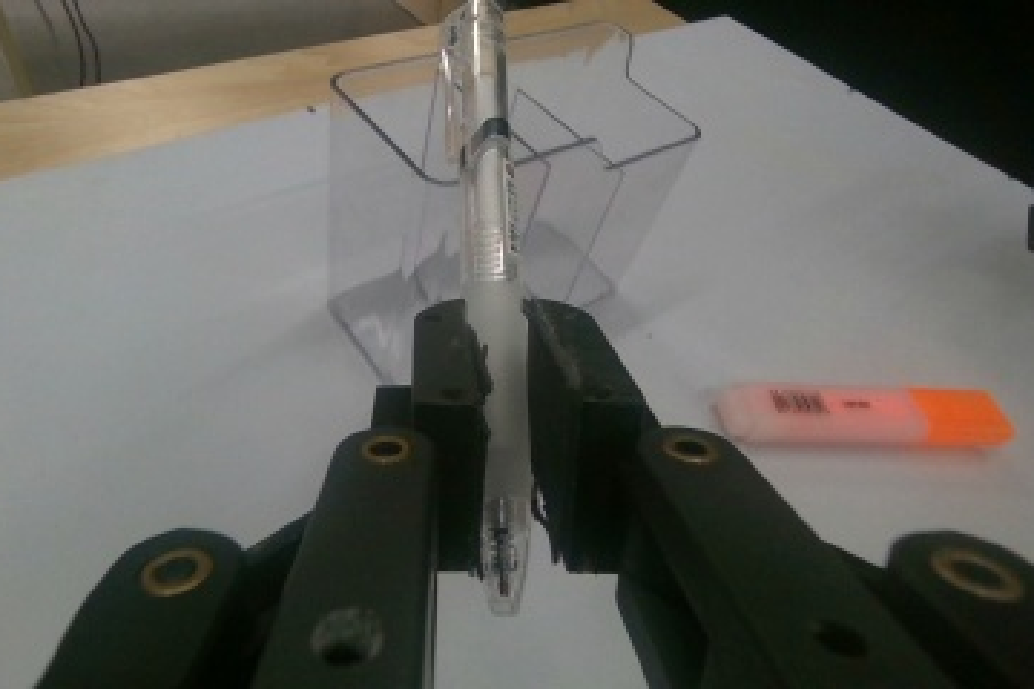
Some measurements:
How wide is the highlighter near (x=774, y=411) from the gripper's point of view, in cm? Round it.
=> My estimate is 2 centimetres.
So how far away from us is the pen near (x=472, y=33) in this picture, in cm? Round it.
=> 16 centimetres or so.
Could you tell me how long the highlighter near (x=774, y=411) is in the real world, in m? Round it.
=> Estimated 0.12 metres.
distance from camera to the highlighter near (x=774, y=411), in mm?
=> 244 millimetres from the camera.
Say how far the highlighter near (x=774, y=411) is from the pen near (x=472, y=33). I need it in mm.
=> They're about 183 millimetres apart.
